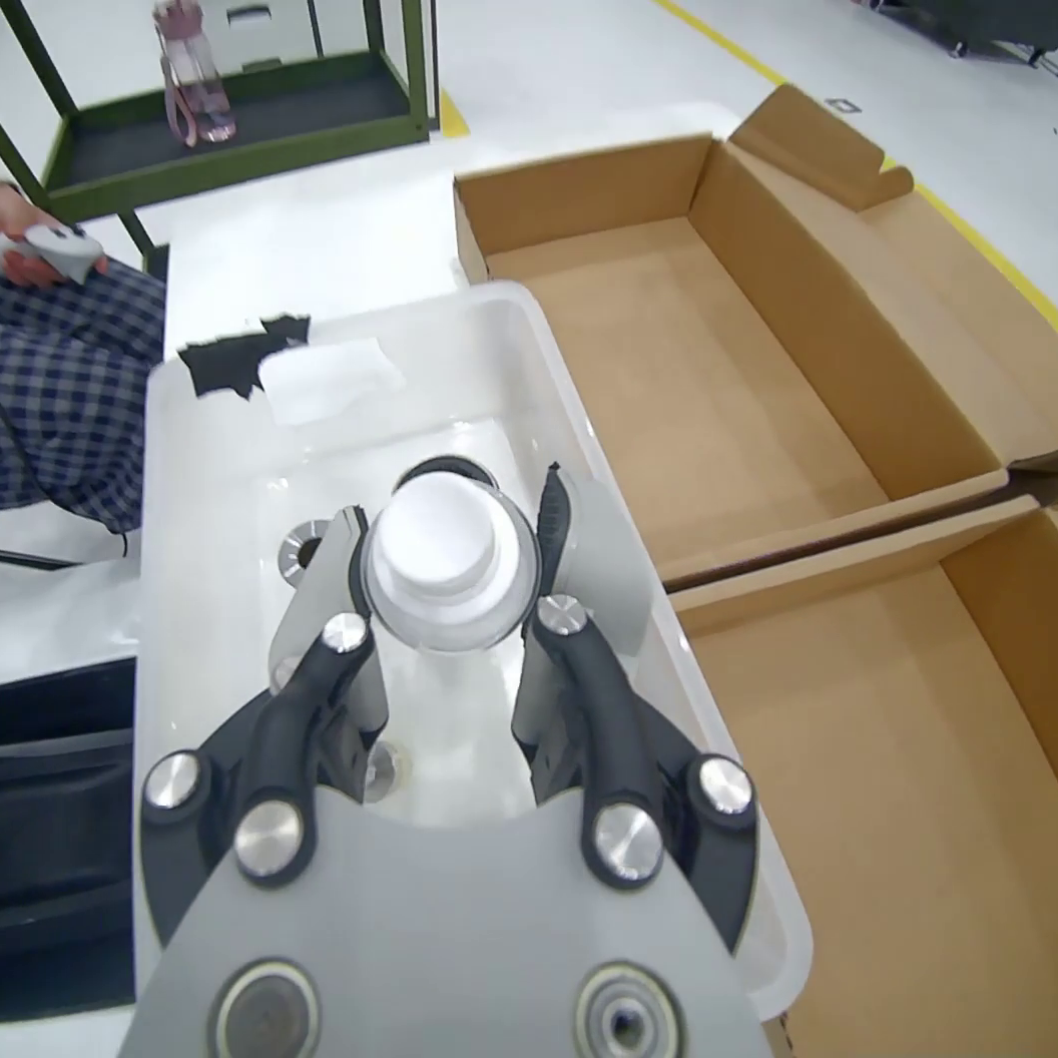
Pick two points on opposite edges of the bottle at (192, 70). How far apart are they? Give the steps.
Actual size ~ 8.9 cm
Opposite edges: (165, 78), (215, 64)
Size in the image = sqrt((215 - 165)**2 + (78 - 64)**2) = 52 px
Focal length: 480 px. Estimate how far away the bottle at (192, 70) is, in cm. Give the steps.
Distance from the camera = focal length * actual size / size in the image = 480 * 8.9 / 52 = 82.2 cm
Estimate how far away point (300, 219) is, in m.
0.441
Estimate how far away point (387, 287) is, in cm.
39.4
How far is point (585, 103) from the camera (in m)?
1.674
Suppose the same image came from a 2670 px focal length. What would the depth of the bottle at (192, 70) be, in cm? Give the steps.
Distance from the camera = focal length * actual size / size in the image = 2670 * 8.9 / 52 = 457.0 cm
